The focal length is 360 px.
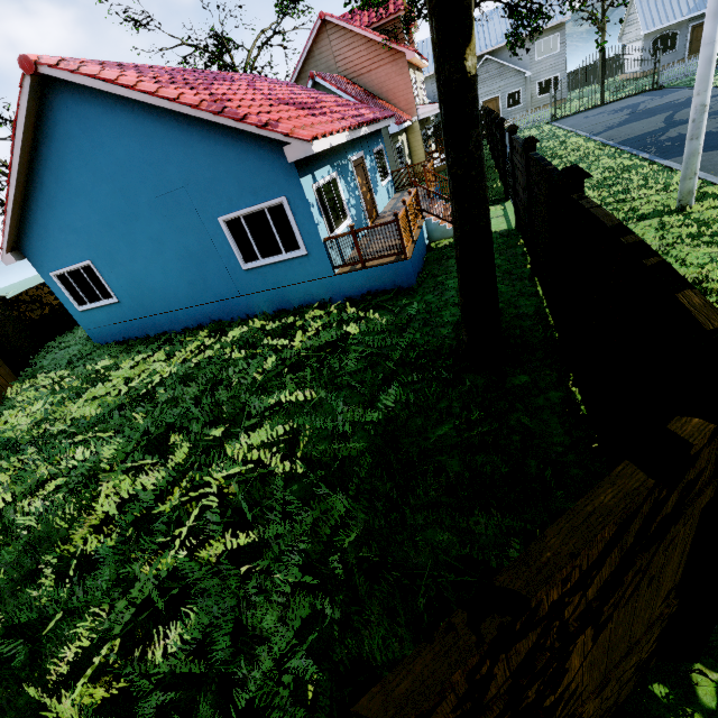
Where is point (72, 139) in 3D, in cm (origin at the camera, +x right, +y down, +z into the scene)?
(-705, -539, 883)

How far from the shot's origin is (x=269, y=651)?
3336mm

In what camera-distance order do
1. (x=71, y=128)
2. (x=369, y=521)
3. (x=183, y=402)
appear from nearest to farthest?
(x=369, y=521)
(x=183, y=402)
(x=71, y=128)

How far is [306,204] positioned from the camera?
8375 mm

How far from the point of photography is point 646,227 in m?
8.09

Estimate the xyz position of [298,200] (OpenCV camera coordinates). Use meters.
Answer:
(-1.40, -3.70, 8.36)

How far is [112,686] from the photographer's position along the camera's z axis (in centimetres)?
337

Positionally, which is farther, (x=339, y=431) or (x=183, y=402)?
(x=183, y=402)

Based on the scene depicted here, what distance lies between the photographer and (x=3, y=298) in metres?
14.8

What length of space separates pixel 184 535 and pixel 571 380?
18.3 ft

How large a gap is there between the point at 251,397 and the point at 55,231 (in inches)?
360

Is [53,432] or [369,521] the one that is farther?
[53,432]

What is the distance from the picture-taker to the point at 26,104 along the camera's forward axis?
8.30 meters

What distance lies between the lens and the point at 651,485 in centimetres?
110

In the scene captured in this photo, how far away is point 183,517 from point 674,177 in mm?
14655

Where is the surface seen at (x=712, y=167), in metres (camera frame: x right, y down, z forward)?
(10.07, -5.44, 10.21)

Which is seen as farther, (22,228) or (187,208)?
(22,228)

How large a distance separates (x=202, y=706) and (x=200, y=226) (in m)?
9.42

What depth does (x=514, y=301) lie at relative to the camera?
7.07 metres

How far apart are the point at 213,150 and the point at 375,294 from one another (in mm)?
4952

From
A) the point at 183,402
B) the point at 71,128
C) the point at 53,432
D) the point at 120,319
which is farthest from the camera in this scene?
the point at 120,319

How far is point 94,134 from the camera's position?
8.61 m

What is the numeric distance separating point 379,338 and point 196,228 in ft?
19.8
